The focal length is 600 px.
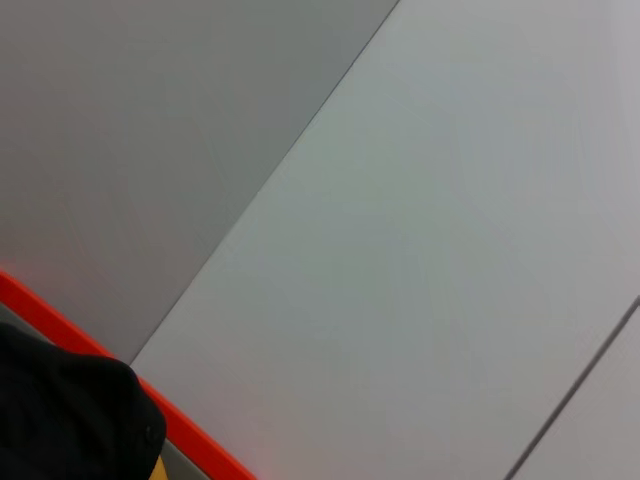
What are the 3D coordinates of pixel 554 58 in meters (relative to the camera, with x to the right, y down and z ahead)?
(0.196, -0.158, 0.528)

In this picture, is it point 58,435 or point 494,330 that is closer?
point 58,435

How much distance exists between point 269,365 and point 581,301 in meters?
0.27

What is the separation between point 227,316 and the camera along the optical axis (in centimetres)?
60.0

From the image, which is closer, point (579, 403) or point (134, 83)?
point (579, 403)

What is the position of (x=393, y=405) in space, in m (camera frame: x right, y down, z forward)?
(0.054, 0.132, 0.490)

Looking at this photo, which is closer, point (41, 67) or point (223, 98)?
point (41, 67)

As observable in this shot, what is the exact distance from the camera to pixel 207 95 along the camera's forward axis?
56.7 cm

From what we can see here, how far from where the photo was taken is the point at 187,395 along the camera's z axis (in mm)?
591

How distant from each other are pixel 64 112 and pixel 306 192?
0.23m

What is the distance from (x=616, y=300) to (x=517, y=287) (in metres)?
0.07

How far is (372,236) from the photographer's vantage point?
0.56m

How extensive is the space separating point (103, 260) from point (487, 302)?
0.35m

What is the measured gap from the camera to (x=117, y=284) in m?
0.59

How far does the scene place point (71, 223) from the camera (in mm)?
546

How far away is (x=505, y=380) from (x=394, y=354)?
9.2 centimetres

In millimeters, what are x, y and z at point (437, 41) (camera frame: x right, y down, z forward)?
(107, -194, 590)

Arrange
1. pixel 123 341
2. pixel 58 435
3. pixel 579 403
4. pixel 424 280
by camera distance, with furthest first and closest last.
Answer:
pixel 123 341, pixel 424 280, pixel 579 403, pixel 58 435

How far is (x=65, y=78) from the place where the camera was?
49.5 cm

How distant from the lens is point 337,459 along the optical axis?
497 millimetres

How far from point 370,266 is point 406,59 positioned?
0.701 ft

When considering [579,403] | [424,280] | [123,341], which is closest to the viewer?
[579,403]

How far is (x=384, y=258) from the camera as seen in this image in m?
0.54
